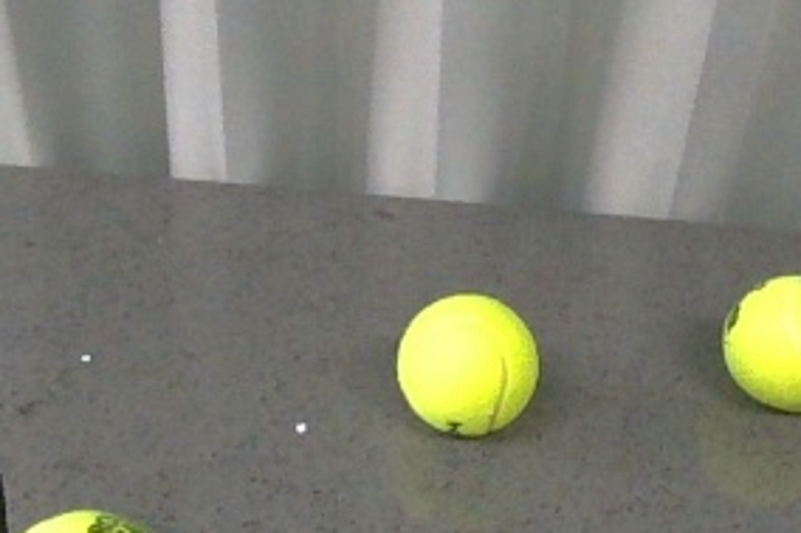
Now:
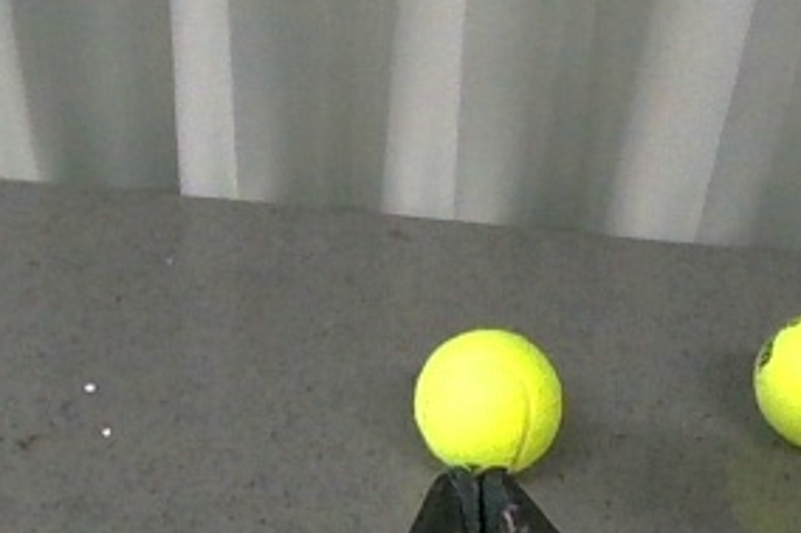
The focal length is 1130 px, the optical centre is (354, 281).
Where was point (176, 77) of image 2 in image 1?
[165, 64]
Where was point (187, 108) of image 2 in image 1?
[176, 94]
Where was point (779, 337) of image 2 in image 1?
[745, 300]
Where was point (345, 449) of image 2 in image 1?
[331, 413]
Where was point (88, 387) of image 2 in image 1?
[84, 357]
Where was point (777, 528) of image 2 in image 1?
[744, 481]
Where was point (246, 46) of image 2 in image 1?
[233, 32]
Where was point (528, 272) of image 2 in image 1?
[508, 248]
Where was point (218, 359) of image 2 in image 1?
[209, 331]
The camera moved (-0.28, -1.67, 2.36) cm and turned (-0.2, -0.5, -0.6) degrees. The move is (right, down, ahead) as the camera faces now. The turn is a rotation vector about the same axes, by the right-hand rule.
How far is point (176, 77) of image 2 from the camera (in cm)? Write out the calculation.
Match in image 1: (165, 64)
Lens distortion: small
With the camera's turn undone = (165, 64) rotated by (0.2, 0.5, 0.6) degrees = (177, 58)
Shift in y = 58 − 77 = -19 px
Pixels from centre = 58 − 281 = -223 px
Depth = (focal length × move down − pixels from centre × move ahead) ÷ shift = (1130 × (-1.67) − (-223) × 2.36) ÷ (-19) = (-1887.1 − (-526.28)) ÷ (-19) = -1360.82 ÷ (-19) = 71.6 cm
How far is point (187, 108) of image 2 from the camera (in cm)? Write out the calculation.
Match in image 1: (176, 94)
Lens distortion: small
With the camera's turn undone = (176, 94) rotated by (0.2, 0.5, 0.6) degrees = (188, 88)
Shift in y = 88 − 108 = -20 px
Pixels from centre = 88 − 281 = -193 px
Depth = (focal length × move down − pixels from centre × move ahead) ÷ shift = (1130 × (-1.67) − (-193) × 2.36) ÷ (-20) = (-1887.1 − (-455.48)) ÷ (-20) = -1431.62 ÷ (-20) = 71.6 cm
